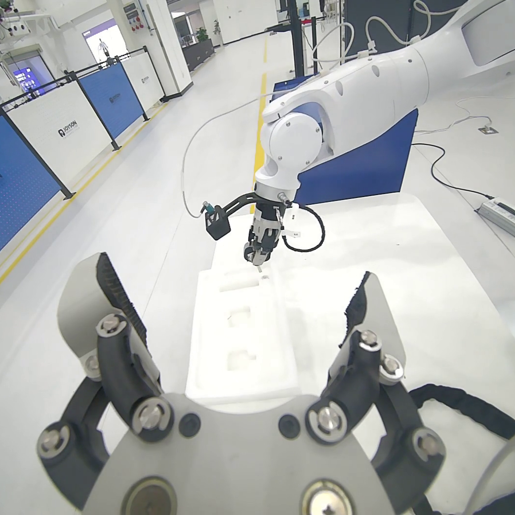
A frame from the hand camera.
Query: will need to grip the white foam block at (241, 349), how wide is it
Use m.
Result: 0.19 m
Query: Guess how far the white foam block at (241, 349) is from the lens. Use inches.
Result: 18 in
